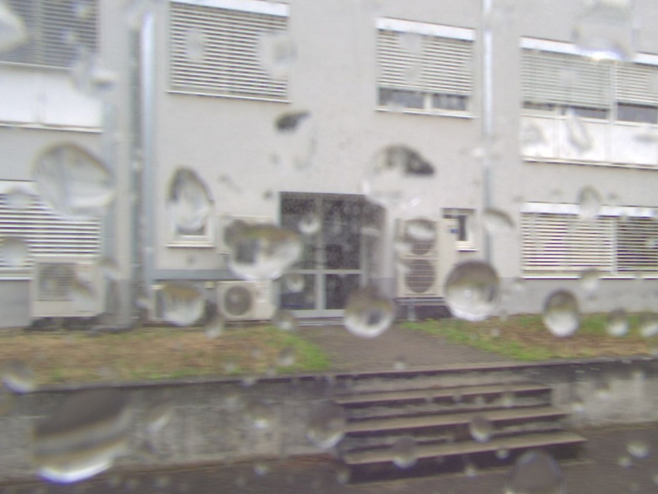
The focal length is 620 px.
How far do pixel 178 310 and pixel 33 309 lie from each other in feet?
6.49

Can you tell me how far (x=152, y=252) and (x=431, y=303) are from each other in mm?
4611

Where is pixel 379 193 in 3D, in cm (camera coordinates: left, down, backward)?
(-92, -91, -1107)

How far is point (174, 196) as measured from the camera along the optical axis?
414 inches

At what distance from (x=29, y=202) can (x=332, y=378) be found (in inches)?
273

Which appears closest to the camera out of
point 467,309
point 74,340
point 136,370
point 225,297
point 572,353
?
point 136,370

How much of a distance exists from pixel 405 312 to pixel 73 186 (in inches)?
220

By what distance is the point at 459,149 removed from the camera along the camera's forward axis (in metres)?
11.4

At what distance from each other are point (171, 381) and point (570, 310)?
878 centimetres

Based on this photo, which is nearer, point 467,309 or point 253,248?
point 253,248

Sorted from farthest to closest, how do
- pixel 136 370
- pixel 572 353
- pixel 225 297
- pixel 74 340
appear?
pixel 225 297 > pixel 74 340 > pixel 572 353 > pixel 136 370

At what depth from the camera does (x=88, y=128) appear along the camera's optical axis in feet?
34.3

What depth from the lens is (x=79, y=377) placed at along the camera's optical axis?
17.8ft

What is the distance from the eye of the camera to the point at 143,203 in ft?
34.2

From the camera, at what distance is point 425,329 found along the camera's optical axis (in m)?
9.13

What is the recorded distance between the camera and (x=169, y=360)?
6169mm

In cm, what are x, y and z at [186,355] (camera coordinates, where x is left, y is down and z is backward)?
(134, 102, -620)

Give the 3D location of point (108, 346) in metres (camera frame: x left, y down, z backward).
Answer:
(2.44, 1.10, -7.40)

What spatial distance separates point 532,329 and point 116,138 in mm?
7004

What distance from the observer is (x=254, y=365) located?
19.0 ft

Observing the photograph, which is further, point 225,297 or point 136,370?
point 225,297

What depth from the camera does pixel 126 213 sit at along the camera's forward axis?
10.4 metres

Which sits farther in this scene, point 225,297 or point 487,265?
point 487,265
